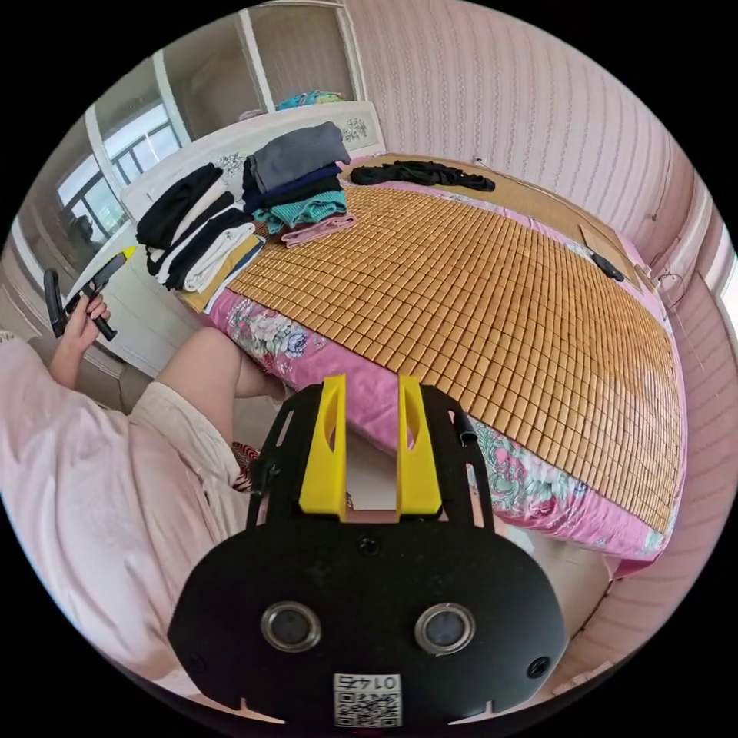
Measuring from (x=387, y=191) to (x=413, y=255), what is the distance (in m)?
0.544

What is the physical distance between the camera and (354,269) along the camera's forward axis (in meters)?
0.488

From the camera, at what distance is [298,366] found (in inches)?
15.92

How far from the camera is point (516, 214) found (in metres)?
0.601

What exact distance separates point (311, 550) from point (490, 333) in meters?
0.438

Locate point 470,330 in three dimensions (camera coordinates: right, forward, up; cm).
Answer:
(19.6, 38.3, 9.1)

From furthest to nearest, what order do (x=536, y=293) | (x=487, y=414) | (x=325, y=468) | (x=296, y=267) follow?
(x=296, y=267), (x=536, y=293), (x=487, y=414), (x=325, y=468)

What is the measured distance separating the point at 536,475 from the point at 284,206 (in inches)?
33.17

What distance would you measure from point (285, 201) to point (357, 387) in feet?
1.846

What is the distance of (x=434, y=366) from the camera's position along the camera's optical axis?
0.359 meters

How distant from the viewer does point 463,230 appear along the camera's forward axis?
544 mm

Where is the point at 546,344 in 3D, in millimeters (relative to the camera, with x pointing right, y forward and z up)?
(366, 350, 69)

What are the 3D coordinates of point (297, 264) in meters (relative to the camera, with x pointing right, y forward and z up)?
(-0.198, 0.528, 0.310)

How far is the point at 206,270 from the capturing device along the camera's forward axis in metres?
0.462

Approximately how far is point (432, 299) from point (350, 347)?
0.204m

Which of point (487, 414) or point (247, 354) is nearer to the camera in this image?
point (487, 414)

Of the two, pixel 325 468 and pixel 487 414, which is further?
pixel 487 414

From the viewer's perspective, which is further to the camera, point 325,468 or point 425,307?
point 425,307

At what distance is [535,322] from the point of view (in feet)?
1.236

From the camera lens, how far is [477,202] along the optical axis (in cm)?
65.1

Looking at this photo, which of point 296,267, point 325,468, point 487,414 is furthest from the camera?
point 296,267

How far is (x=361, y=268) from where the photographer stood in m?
0.488

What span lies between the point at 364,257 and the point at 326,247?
0.136m
